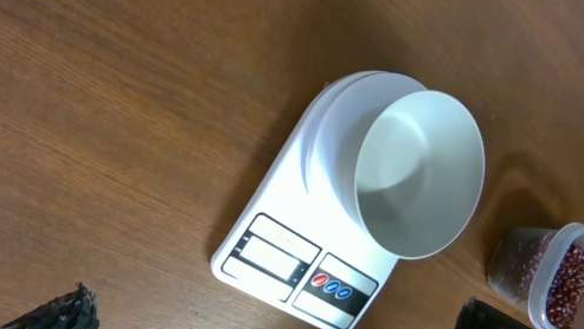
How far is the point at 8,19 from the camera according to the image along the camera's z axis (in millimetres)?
231

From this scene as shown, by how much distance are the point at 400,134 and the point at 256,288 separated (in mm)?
170

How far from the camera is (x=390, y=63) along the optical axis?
0.355 metres

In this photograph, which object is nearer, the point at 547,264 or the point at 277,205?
the point at 277,205

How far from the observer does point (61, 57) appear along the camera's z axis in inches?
9.61

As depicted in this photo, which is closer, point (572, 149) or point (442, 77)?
point (442, 77)

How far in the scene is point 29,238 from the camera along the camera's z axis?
24.5 centimetres

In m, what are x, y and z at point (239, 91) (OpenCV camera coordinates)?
(-0.040, -0.056, 0.297)

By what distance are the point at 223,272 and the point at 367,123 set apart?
15.4cm

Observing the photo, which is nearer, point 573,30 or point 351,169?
point 351,169

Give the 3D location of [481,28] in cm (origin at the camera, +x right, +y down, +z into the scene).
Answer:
(19.3, -13.8, 40.0)

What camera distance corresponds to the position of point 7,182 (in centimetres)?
23.7

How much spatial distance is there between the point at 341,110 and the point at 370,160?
0.045 m

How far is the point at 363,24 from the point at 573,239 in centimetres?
29.6

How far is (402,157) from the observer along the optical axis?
12.52 inches

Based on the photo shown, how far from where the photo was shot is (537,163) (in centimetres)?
46.3

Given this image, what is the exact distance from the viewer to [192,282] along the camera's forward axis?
0.295 meters
